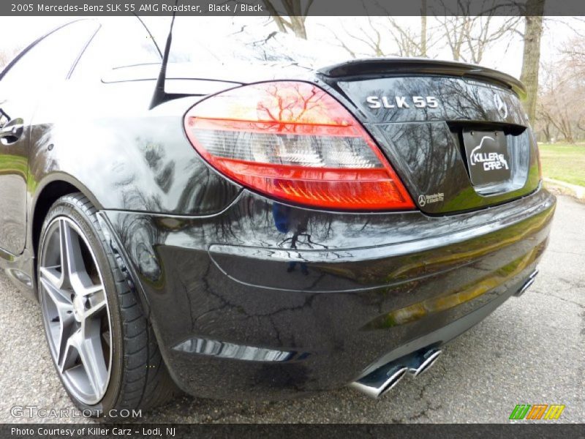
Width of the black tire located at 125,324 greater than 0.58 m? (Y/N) N
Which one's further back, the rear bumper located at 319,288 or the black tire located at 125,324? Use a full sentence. For the rear bumper located at 319,288 versus the black tire located at 125,324, the deeper object is the black tire.
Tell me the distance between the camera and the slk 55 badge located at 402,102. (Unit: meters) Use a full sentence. The distance between the lens and the slk 55 badge located at 402,102 is 1.43 m.
